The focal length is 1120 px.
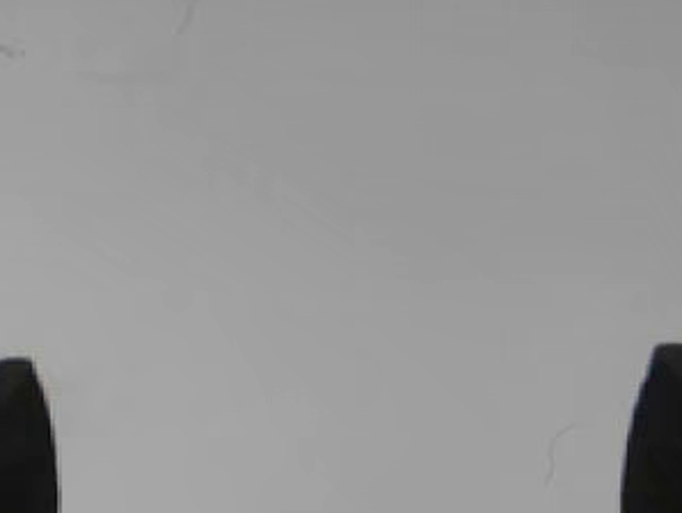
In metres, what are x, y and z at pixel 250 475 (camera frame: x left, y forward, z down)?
(0.027, 0.342, 0.066)

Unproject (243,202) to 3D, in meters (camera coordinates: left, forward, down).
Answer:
(0.035, 0.400, -0.019)

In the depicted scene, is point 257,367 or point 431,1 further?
point 431,1

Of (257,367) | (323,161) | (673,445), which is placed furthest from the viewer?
(323,161)

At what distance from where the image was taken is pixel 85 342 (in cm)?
36.6

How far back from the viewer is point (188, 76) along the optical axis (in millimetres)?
435

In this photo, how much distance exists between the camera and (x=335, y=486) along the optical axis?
340 mm

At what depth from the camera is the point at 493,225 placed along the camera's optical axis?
0.40 meters

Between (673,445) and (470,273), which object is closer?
(673,445)

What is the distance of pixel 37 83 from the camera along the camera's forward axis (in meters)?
0.43

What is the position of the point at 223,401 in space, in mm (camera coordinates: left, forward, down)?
(37, 355, 46)

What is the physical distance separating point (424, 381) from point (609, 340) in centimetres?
6.5

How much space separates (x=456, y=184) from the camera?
0.41 m

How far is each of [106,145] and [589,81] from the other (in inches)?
7.42

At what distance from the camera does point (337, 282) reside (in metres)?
0.38

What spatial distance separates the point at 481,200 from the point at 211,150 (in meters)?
0.10

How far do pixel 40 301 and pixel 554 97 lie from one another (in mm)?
207

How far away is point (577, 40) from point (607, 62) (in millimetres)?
16

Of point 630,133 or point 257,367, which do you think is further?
point 630,133

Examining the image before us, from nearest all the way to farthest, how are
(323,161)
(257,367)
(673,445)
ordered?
(673,445)
(257,367)
(323,161)

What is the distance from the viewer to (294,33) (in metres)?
0.45

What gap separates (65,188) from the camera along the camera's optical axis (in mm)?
401

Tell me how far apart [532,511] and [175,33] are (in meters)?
0.23
